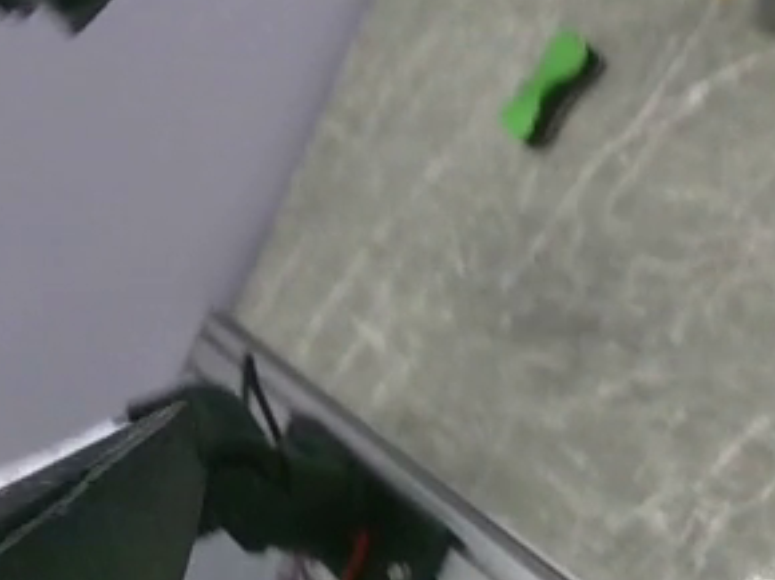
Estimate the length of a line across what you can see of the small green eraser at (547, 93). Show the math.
Real size ≈ 7.4 cm
Edges: (515, 138), (586, 41)
Apparent size = √((586 − 515)² + (138 − 41)²) = 120 px
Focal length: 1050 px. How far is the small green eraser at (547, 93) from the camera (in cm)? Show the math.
Depth = focal length × real size / apparent size = 1050 × 7.4 / 120 = 64.8 cm
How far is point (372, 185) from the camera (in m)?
0.79
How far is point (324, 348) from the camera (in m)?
0.77
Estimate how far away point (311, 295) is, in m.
0.80
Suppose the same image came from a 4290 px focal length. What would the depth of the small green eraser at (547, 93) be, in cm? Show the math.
Depth = focal length × real size / apparent size = 4290 × 7.4 / 120 = 264.6 cm
